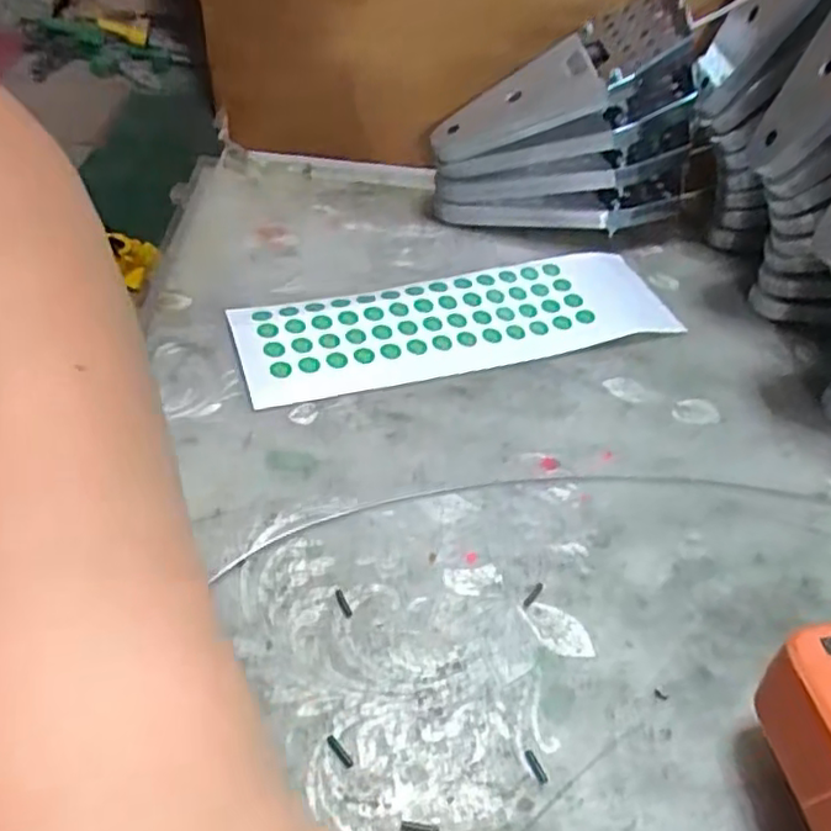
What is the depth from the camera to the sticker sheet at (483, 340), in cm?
37.1
